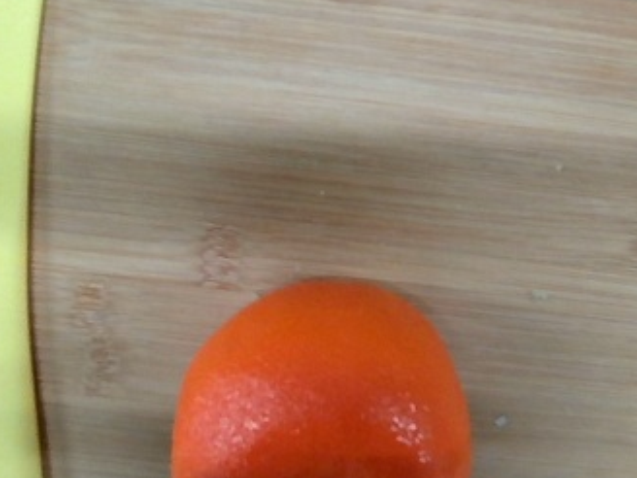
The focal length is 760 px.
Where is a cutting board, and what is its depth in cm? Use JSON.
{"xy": [620, 193], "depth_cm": 20.5}
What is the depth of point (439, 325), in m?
0.21
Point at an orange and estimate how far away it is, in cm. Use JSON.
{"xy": [321, 426], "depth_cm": 16.2}
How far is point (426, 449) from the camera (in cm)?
16.6
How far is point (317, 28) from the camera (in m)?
0.19
